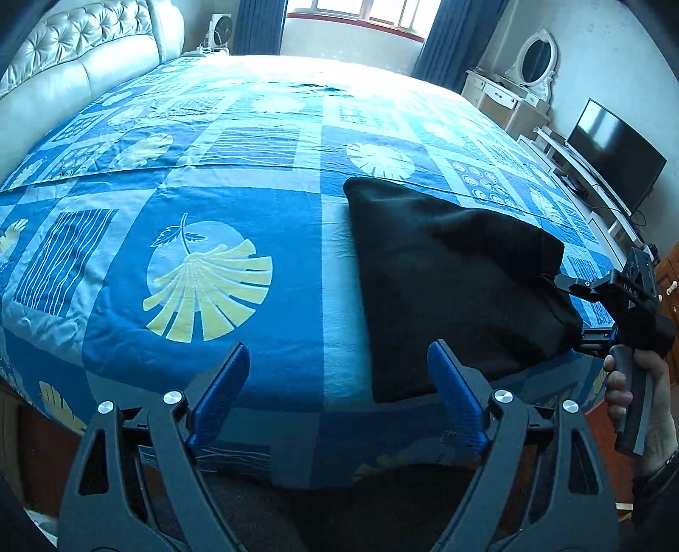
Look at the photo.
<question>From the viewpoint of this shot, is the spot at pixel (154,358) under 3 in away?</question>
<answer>No</answer>
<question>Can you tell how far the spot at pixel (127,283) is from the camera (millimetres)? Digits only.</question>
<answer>187</answer>
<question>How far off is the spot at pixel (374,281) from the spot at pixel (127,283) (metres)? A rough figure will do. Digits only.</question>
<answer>0.23</answer>
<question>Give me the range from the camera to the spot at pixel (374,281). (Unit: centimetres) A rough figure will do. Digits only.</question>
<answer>22</answer>
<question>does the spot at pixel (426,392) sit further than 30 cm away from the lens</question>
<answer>No</answer>
